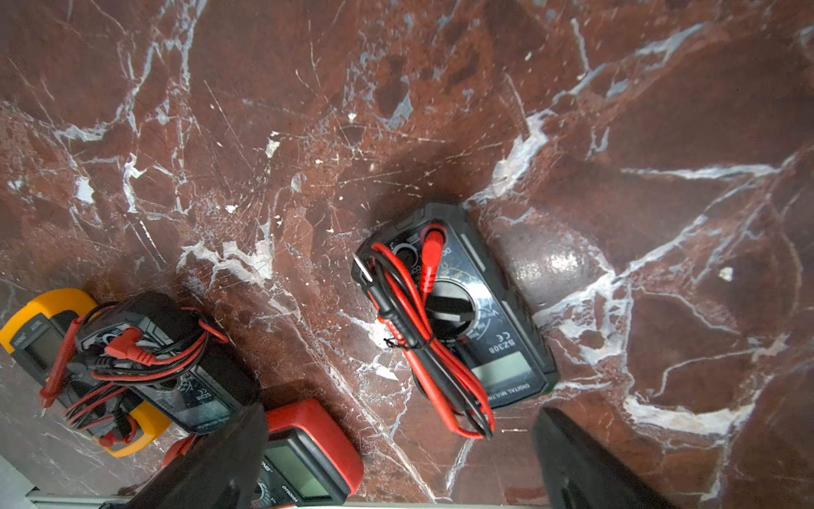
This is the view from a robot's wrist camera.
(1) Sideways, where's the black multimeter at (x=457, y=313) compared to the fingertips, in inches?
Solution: Approximately 1.1 in to the right.
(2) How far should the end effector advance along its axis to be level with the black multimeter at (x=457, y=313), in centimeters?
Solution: Still 5.3 cm.
